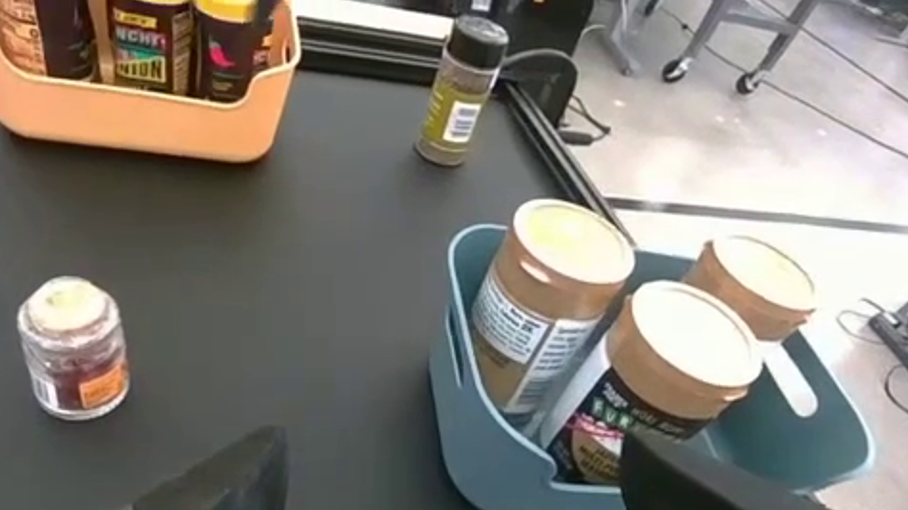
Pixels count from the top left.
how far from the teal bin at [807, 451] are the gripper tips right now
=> Around 292mm, I'd say.
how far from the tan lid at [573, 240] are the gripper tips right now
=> Around 194mm, I'd say.
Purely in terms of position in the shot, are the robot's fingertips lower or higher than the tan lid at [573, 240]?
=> The robot's fingertips are lower in the shot.
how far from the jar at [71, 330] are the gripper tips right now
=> Around 202mm, I'd say.
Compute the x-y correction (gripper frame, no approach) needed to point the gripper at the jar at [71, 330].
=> To center the jar at [71, 330] on the tool axis, the gripper moves 144mm left and 27mm down.
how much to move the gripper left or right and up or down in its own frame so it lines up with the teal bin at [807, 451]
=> It's 200mm right and 108mm down in the gripper's frame.
